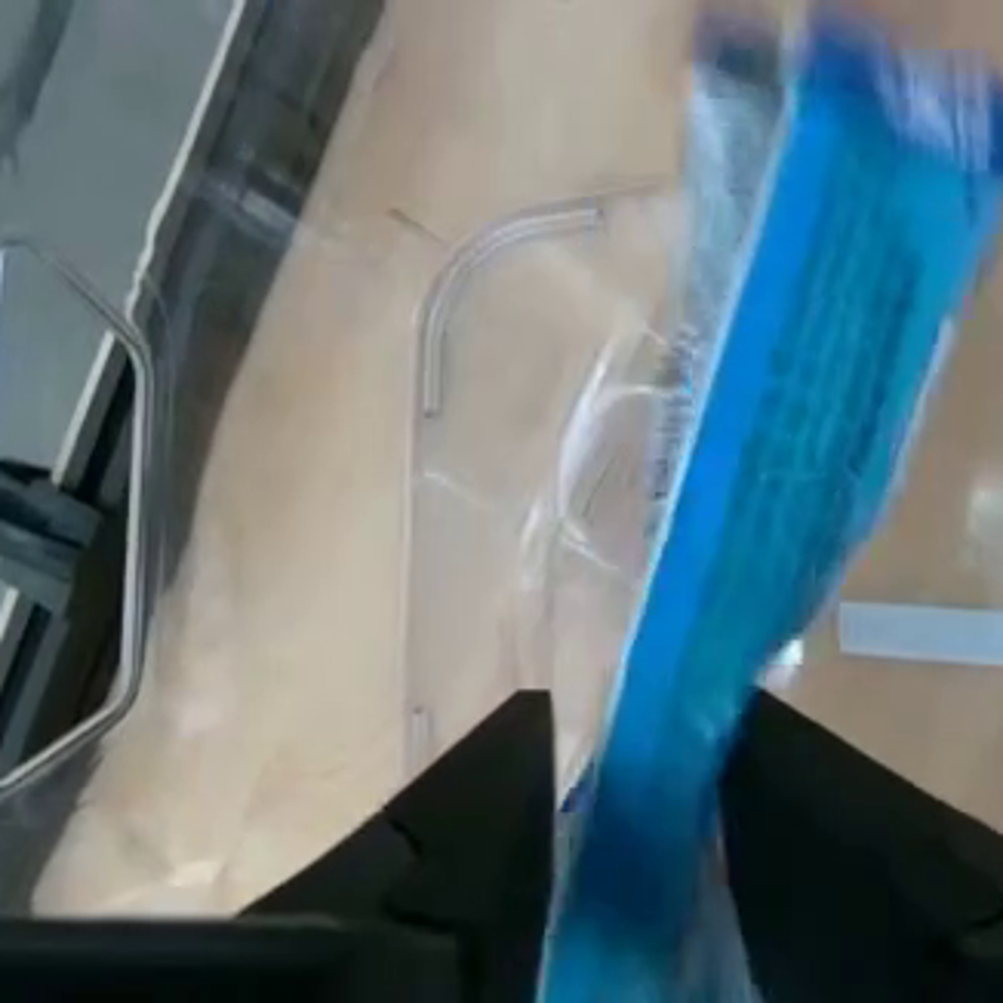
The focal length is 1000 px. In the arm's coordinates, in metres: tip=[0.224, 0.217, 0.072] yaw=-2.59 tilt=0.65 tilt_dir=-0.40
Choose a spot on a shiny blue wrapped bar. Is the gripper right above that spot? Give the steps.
Shiny blue wrapped bar: pixel (795, 490)
Spot straight below the gripper: (643, 737)
Offset right in the picture ≈ 0.019 m
Offset up in the picture ≈ 0.023 m
Picture right, in the arm's axes = (cos(yaw), sin(yaw)) = (cos(-2.59), sin(-2.59)) = (-0.852, -0.524)
Picture up, in the arm's axes = (-sin(yaw), cos(yaw)) = (0.524, -0.852)
Move = offset right × picture right + offset up × picture up = 0.019 × (-0.852, -0.524) + 0.023 × (0.524, -0.852) = (-0.004, -0.030) m
Goal = tip + move = (0.224, 0.217) + (-0.004, -0.030) = (0.220, 0.187) m
Distance to move = √((-0.004)² + (-0.030)²) = 0.030 m
Lined up (within 0.02 m)? 0.030 ≥ 0.02, so no
